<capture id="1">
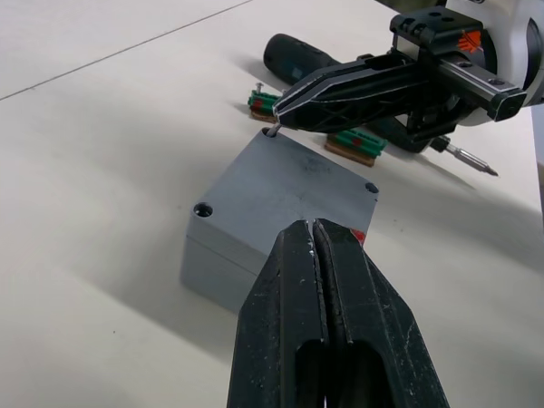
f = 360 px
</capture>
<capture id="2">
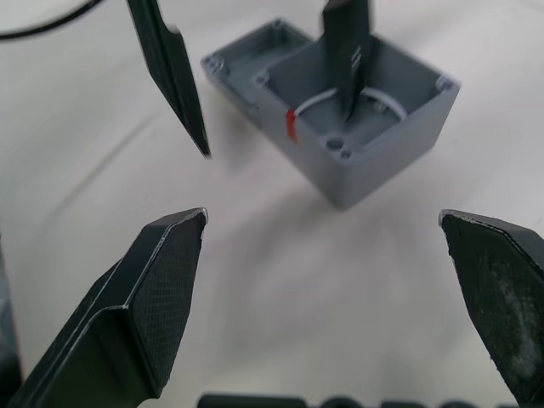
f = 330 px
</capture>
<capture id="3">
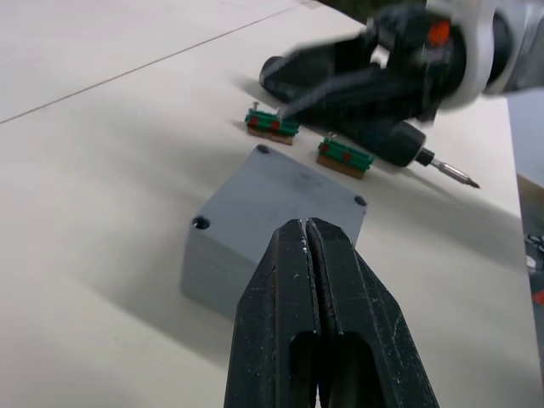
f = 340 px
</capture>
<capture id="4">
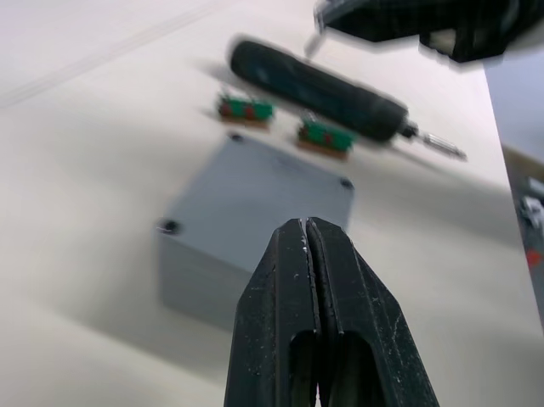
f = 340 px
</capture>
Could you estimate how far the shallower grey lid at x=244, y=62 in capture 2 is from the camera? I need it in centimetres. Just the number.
23.6
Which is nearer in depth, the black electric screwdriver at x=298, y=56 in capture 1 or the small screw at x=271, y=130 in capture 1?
small screw
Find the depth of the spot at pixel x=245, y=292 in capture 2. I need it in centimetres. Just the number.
15.1
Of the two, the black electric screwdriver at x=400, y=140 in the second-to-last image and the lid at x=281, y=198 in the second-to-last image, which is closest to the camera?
lid
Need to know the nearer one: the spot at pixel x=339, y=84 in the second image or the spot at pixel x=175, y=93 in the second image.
spot at pixel x=175, y=93 in the second image
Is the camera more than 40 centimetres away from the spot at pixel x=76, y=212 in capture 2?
No.
